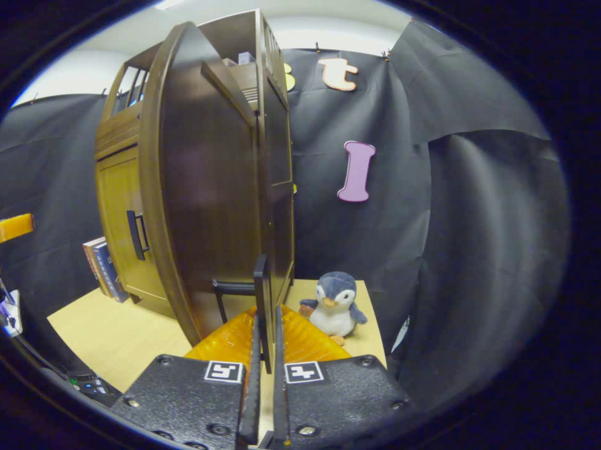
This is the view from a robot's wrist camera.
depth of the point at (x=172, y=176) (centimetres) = 9.0
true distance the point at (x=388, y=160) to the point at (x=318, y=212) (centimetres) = 43.4
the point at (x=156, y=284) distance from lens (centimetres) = 44.3
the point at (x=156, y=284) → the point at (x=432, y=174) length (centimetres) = 110.4
